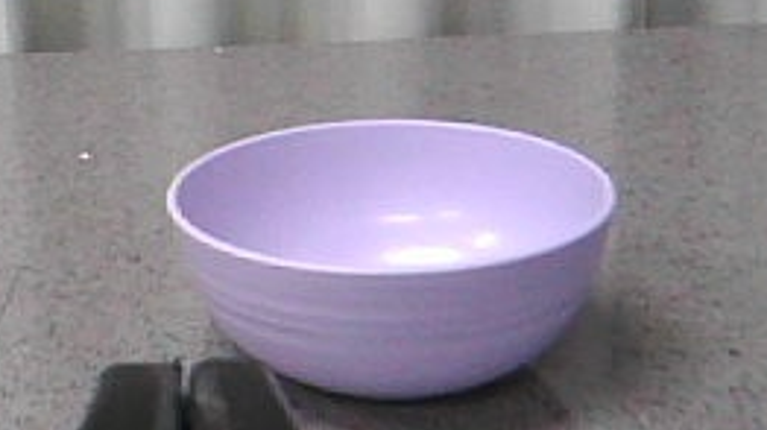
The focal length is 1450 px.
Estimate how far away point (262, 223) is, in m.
0.479
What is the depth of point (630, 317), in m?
0.472
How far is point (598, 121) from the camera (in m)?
0.675
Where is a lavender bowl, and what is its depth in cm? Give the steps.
Location: (338, 291)
Edges: (188, 258), (601, 258)
Size in the image = 601 - 188 = 413 px
Real size ≈ 11.4 cm
Depth = focal length * real size / size in the image = 1450 * 11.4 / 413 = 40.0 cm
